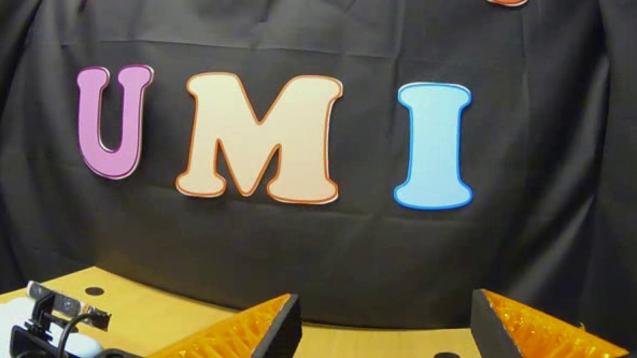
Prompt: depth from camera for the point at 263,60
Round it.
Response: ~73 centimetres.

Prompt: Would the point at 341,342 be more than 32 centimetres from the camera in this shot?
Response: Yes.

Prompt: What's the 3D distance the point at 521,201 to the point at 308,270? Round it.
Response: ~52 centimetres.

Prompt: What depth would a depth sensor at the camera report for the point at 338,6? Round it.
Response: ~72 centimetres.

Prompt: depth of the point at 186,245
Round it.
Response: ~76 centimetres.

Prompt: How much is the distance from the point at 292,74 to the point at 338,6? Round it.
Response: ~22 centimetres.

